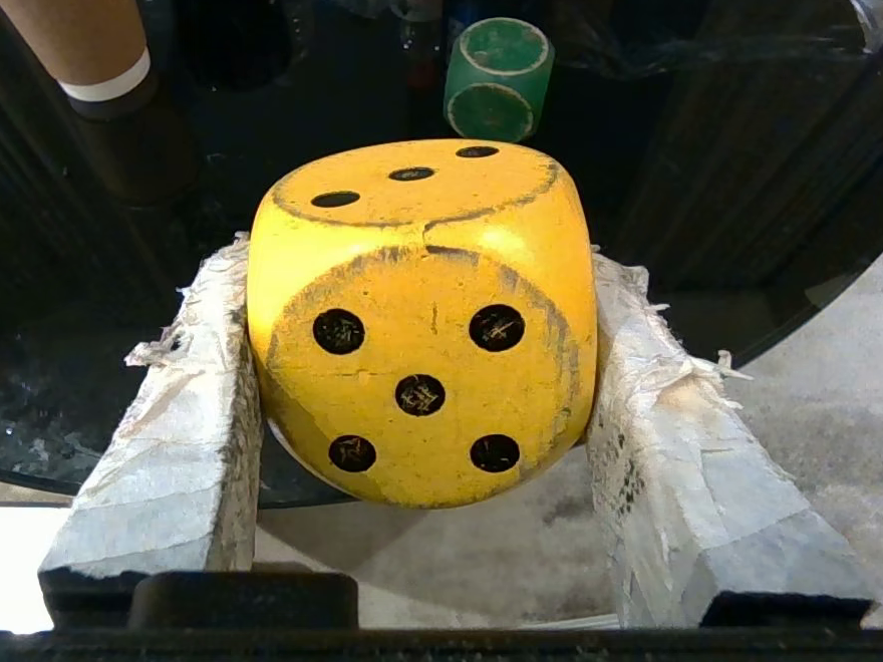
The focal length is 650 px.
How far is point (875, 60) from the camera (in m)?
0.376
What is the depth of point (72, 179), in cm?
36.6
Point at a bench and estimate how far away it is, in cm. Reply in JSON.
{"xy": [17, 270], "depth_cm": 33.6}
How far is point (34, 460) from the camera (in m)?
0.285
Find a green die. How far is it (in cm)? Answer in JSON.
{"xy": [499, 80], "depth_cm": 31.8}
